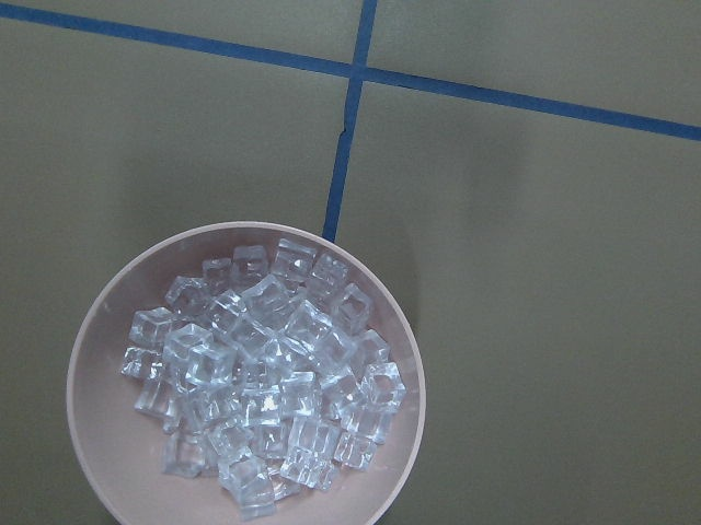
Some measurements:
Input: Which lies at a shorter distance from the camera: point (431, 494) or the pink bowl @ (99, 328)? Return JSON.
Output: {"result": "pink bowl @ (99, 328)"}
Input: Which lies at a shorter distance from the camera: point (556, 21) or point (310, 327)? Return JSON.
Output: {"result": "point (310, 327)"}
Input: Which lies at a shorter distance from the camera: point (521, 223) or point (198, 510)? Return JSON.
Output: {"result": "point (198, 510)"}
